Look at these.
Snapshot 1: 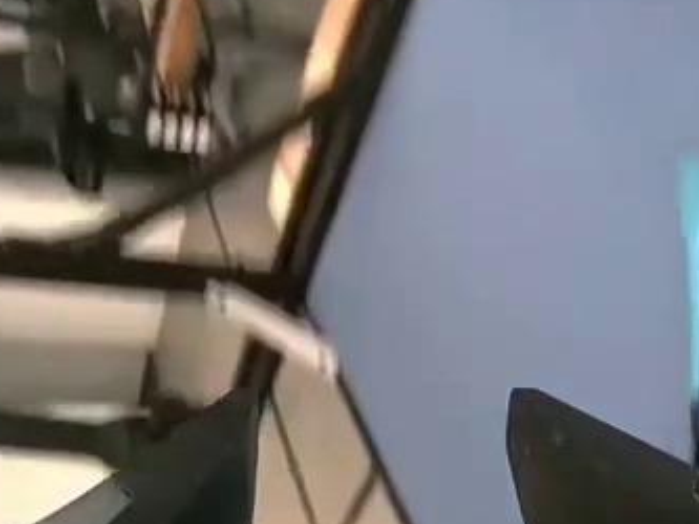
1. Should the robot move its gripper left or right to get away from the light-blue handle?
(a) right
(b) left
b
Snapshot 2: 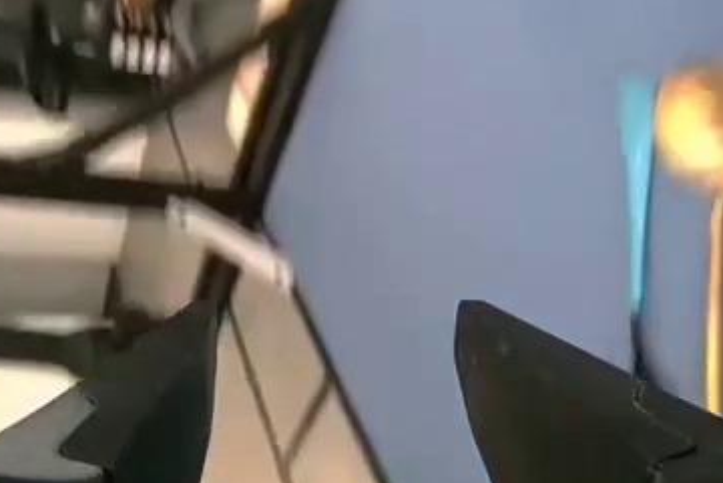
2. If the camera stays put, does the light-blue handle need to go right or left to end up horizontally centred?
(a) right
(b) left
b
